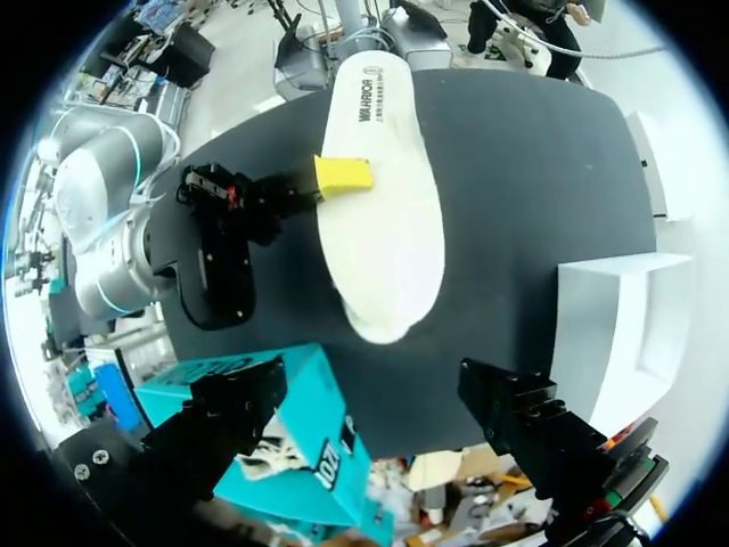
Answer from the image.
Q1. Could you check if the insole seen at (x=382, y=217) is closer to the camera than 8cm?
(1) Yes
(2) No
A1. 2

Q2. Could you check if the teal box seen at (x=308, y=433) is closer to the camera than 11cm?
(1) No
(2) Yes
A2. 1

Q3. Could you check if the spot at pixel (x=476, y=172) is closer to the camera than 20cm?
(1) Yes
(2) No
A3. 2

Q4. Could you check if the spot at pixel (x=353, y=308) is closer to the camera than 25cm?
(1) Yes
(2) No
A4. 1

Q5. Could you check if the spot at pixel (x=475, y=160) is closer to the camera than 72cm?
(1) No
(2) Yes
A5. 2

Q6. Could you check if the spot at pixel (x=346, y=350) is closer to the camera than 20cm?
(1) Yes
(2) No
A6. 2

